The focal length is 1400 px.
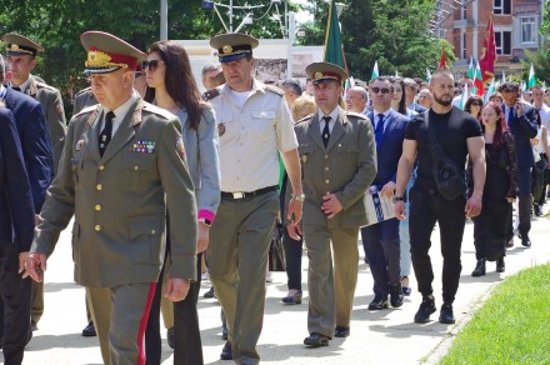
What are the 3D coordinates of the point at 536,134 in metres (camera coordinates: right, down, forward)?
(3.23, -0.59, 17.33)

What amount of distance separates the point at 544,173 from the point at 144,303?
15.1 m

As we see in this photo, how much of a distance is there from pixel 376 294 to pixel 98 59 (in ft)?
19.4

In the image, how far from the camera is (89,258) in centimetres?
658

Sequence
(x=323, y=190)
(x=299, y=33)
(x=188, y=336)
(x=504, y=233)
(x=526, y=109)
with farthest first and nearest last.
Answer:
(x=299, y=33) > (x=526, y=109) > (x=504, y=233) > (x=323, y=190) > (x=188, y=336)

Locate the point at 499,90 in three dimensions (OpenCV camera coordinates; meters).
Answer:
(2.83, -1.16, 17.73)

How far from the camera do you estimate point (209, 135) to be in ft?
26.5

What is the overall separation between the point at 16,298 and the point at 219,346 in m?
1.99

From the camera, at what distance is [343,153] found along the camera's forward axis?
34.3ft

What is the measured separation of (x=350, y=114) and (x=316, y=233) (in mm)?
1011

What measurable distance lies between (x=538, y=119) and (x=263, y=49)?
38.5 ft

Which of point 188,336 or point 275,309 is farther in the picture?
point 275,309

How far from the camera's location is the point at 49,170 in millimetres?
8891

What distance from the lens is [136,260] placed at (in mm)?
6458

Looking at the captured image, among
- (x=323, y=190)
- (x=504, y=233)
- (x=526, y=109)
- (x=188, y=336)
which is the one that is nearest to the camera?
(x=188, y=336)

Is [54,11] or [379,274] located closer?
[379,274]

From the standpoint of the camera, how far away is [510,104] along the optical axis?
1727 centimetres

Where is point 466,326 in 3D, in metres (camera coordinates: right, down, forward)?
(1.43, 1.07, 10.45)

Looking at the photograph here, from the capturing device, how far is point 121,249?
6477 mm

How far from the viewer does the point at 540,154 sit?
20.1 m

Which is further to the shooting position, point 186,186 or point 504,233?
point 504,233

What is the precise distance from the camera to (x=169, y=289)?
6608mm

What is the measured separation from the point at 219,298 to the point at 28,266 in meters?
2.60
